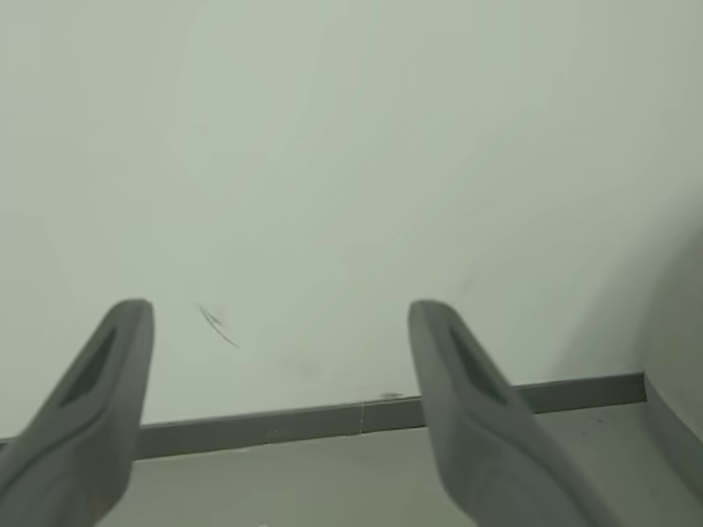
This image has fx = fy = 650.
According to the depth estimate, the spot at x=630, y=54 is 58.5 centimetres from the camera.
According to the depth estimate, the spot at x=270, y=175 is 58.0 centimetres from the camera.
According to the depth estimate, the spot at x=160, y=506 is 66.3 centimetres from the camera.
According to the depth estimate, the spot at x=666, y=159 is 65.3 centimetres from the camera.
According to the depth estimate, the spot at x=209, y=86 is 52.6 centimetres from the camera.
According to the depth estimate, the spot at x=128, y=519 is 64.6 centimetres from the camera.
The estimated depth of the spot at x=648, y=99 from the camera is 61.3 centimetres.
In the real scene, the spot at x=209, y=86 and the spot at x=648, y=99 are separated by 40.0 centimetres, point to point.
